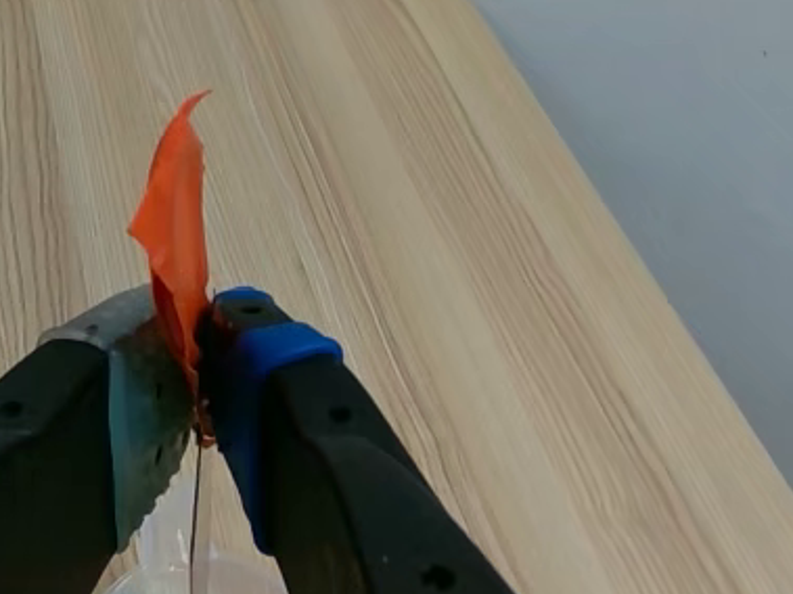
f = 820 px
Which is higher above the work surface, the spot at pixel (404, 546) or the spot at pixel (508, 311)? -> spot at pixel (404, 546)
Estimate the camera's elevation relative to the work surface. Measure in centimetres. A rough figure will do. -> 41
